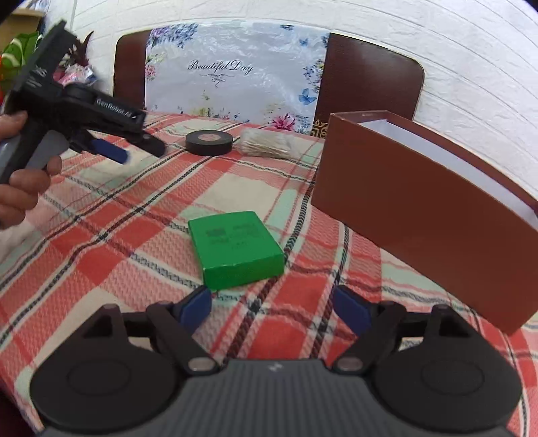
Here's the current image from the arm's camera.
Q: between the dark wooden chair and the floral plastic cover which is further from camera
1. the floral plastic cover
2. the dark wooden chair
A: 1. the floral plastic cover
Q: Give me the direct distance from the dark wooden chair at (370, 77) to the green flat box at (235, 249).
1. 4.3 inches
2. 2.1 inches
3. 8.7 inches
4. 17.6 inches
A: 4. 17.6 inches
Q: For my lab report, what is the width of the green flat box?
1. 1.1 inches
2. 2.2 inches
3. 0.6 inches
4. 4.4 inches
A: 2. 2.2 inches
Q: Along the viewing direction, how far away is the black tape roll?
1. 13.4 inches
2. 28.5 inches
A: 1. 13.4 inches
